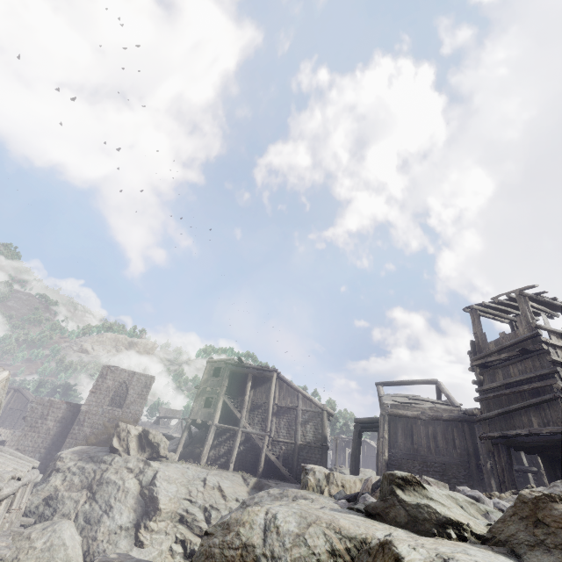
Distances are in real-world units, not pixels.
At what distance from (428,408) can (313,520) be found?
1921 centimetres

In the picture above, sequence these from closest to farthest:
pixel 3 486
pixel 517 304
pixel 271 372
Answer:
pixel 3 486 < pixel 517 304 < pixel 271 372

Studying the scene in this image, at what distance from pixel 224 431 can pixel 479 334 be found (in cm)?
2228

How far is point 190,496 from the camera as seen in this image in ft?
57.1

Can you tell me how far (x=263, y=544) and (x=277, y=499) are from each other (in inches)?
170

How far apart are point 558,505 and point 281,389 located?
2683cm

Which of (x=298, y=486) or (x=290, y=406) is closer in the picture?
(x=298, y=486)

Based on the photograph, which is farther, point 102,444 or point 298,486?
point 102,444

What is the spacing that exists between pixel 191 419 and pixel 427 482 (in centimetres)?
2294

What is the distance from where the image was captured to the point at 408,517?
3900mm

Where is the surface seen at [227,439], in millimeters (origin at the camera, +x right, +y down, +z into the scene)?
(-4824, 14392, 25516)

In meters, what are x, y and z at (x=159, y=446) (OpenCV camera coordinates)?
(-8.62, 11.74, 19.92)

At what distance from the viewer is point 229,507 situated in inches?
690

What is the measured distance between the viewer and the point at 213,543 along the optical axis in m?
3.33

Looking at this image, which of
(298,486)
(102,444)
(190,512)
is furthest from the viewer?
(102,444)

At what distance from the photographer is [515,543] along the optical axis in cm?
281

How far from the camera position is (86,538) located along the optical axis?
1511 cm

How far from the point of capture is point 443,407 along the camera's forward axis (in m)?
19.1

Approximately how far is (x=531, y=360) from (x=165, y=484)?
2035 cm

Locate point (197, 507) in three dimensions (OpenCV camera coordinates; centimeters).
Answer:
(-509, 1377, 1705)

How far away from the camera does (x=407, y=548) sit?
7.73 ft

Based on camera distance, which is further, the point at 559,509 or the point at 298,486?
the point at 298,486

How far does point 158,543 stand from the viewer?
49.8ft
